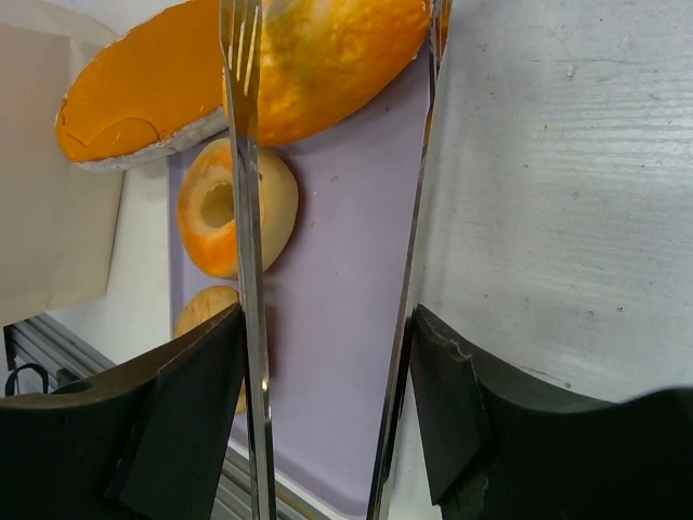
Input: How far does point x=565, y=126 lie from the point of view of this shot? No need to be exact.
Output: Looks like 17cm.
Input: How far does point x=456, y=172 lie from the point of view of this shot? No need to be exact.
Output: Looks like 20cm.
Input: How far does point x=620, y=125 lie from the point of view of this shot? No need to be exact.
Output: Looks like 16cm.
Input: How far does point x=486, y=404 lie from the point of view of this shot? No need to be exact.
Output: Looks like 7cm.
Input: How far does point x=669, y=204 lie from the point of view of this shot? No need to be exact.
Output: Looks like 16cm.
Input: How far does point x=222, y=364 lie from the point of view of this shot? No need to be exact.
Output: Looks like 12cm.
